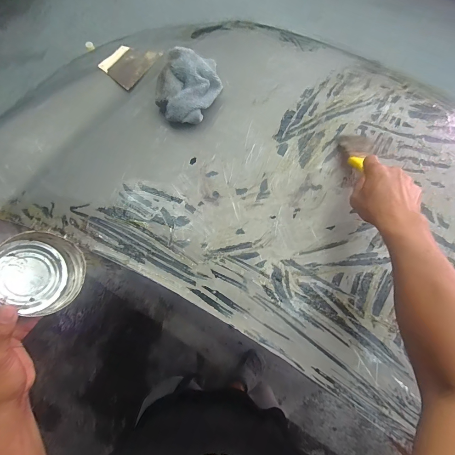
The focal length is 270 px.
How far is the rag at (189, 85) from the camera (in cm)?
56.3
